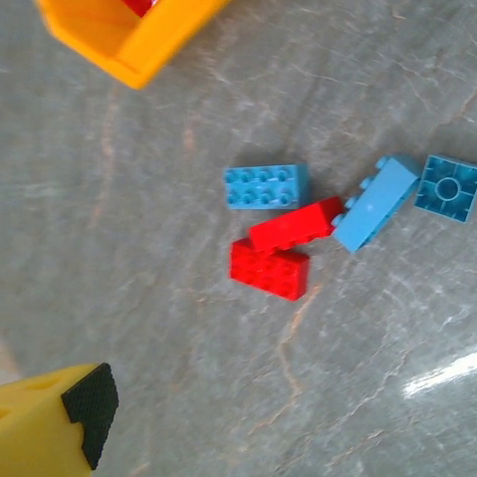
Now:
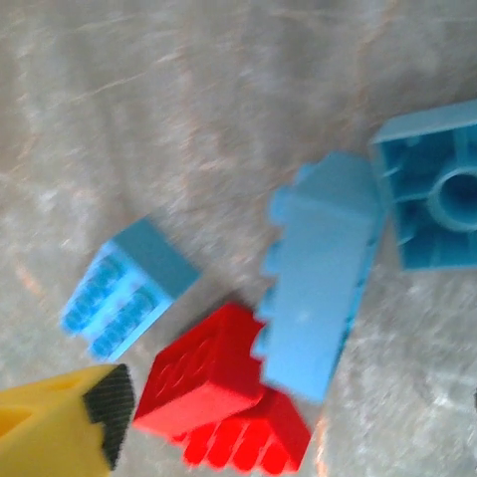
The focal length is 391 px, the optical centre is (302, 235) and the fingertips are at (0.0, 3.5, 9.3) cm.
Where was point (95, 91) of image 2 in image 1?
[316, 75]
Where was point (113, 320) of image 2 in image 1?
[255, 192]
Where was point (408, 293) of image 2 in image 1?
[402, 230]
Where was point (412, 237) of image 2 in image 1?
[423, 195]
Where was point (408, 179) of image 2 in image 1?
[431, 176]
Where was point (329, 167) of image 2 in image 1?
[405, 158]
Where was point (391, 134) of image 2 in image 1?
[435, 156]
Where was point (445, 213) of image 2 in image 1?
[438, 190]
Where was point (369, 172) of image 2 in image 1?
[420, 166]
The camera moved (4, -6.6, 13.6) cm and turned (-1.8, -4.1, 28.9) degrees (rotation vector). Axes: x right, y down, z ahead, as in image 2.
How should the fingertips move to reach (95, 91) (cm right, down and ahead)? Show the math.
In image 1: (316, 75)
Lens distortion: small
Without the rotation = (316, 75) rotated by (1.8, 4.1, -28.9) degrees = (260, 68)
Parallax in x = 260 - 95 = 165 px
Pixels from centre = 260 - 302 = -42 px
Depth = (focal length * move right - pixels from centre * move ahead) / parallax = (391 * 4 - (-42) * 13.6) / 165 = (1564 - (-571.2)) / 165 = 2135.2 / 165 = 12.9 cm
Right of the camera = (x - centre x) * depth / focal length = (95 - 302) * 12.9 / 391 = -6.8 cm
Down from the camera = (y - centre y) * depth / focal length = (91 - 235) * 12.9 / 391 = -4.8 cm
Offset = (right, down, depth) - fingertips = (-6.8, -4.8, 12.9) - (0.0, 3.5, 9.3) = (-6.8, -8.3, 3.6) cm
Between the fingers? no
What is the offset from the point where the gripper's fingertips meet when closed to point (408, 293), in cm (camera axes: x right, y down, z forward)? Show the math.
In image 1: (402, 230)
Lens distortion: small
Without the rotation = (402, 230) rotated by (1.8, 4.1, -28.9) degrees = (413, 162)
Parallax in y = 162 - 293 = -131 px
Pixels from centre = 162 - 235 = -73 px
Depth = (focal length * move down - pixels from centre * move ahead) / parallax = (391 * (-6.6) - (-73) * 13.6) / (-131) = (-2580.6 - (-992.8)) / (-131) = -1587.8 / (-131) = 12.1 cm
Right of the camera = (x - centre x) * depth / focal length = (408 - 302) * 12.1 / 391 = 3.3 cm
Down from the camera = (y - centre y) * depth / focal length = (293 - 235) * 12.1 / 391 = 1.8 cm
Offset = (right, down, depth) - fingertips = (3.3, 1.8, 12.1) - (0.0, 3.5, 9.3) = (3.3, -1.7, 2.8) cm
Between the fingers? no
